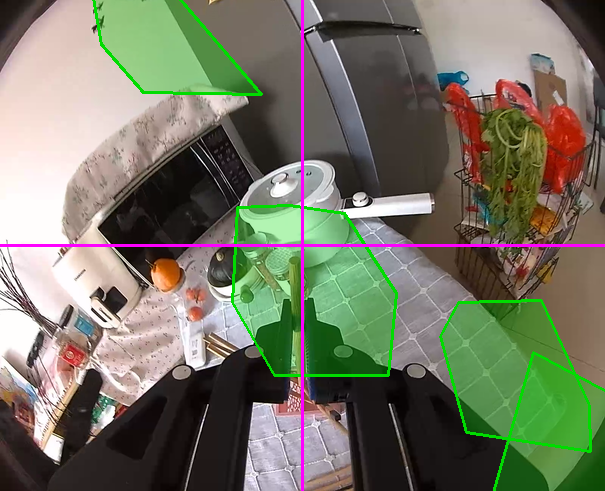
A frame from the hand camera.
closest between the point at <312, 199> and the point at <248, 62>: The point at <312, 199>
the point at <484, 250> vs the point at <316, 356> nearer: The point at <316, 356>
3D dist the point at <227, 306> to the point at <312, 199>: 361 mm
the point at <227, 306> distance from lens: 589 mm
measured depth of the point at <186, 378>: 64 mm
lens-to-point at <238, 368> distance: 72 mm
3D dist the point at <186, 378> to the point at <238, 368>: 19 mm
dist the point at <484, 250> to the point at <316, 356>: 636 mm
